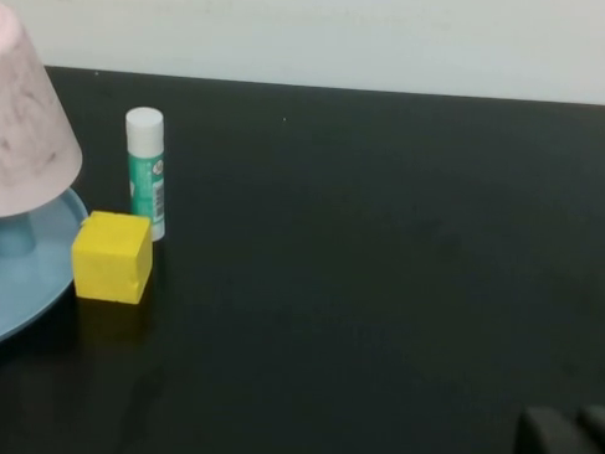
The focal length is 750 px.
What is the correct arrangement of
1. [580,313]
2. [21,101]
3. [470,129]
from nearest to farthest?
1. [21,101]
2. [580,313]
3. [470,129]

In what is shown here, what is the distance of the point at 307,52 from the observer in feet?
1.848

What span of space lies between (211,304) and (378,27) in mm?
268

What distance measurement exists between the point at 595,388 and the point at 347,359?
0.398ft

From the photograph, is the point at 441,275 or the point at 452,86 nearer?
the point at 441,275

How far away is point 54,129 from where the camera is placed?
1.067 ft

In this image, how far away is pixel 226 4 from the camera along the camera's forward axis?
53.9 cm

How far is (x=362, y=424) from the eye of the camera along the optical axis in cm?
34.0

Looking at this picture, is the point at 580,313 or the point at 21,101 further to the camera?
the point at 580,313

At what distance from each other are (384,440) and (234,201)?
181 millimetres

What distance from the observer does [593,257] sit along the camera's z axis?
45.3 centimetres

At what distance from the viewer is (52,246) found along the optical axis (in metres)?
0.399

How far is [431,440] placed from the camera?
1.112ft

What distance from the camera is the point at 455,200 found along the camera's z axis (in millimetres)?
481

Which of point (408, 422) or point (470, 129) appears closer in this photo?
point (408, 422)

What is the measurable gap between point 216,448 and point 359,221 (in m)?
0.180

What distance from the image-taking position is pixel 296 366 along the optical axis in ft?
1.186

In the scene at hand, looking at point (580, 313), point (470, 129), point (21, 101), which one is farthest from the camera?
point (470, 129)

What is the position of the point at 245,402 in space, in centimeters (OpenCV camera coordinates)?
(-2.6, 8.1, 34.1)

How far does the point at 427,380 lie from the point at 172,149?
0.228 m

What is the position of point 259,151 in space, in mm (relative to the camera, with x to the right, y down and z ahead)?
(-29, -50, 498)

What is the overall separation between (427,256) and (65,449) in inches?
8.92

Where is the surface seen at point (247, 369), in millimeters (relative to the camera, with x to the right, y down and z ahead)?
(-26, 68, 356)
